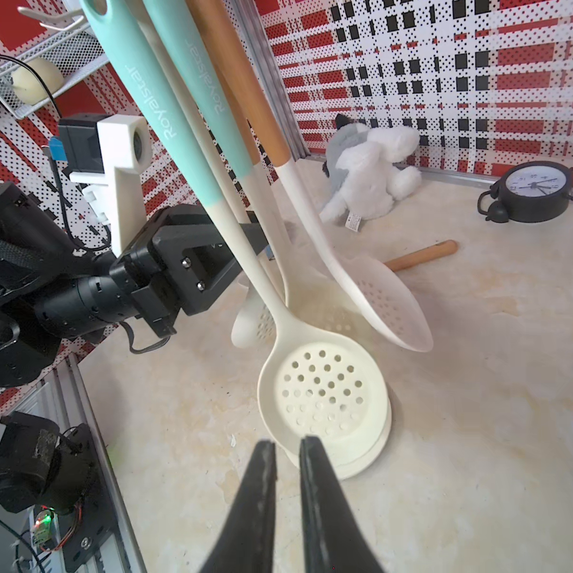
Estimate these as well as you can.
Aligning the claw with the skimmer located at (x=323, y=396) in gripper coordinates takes 3.2 centimetres to the right and 11.5 centimetres down.
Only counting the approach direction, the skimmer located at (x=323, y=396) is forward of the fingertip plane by 14.2 centimetres.
